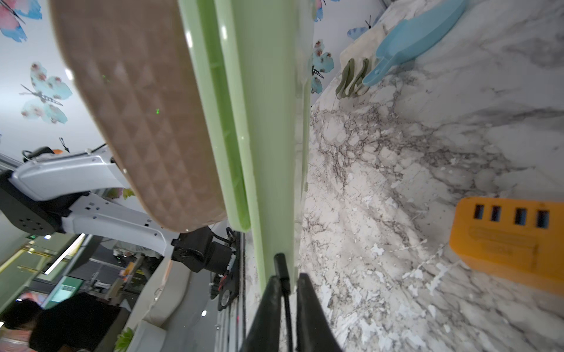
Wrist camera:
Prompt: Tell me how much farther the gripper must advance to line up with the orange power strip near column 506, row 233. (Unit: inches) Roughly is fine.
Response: 2 in

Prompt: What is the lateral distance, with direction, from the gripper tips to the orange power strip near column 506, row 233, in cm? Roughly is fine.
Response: Right by 16 cm

